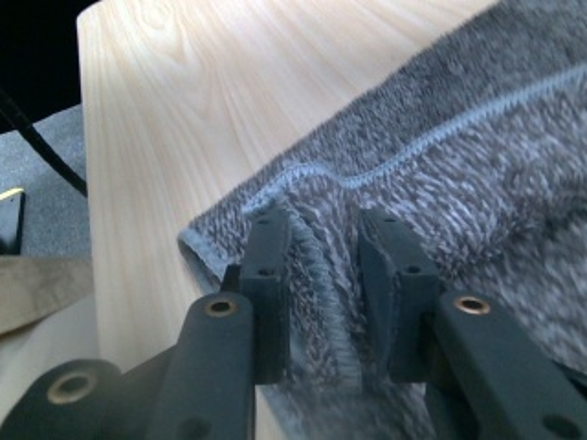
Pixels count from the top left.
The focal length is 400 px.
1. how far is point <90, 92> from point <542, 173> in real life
10.6 inches
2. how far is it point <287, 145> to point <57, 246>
47.7 inches
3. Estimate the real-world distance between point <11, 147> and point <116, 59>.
64.1 inches
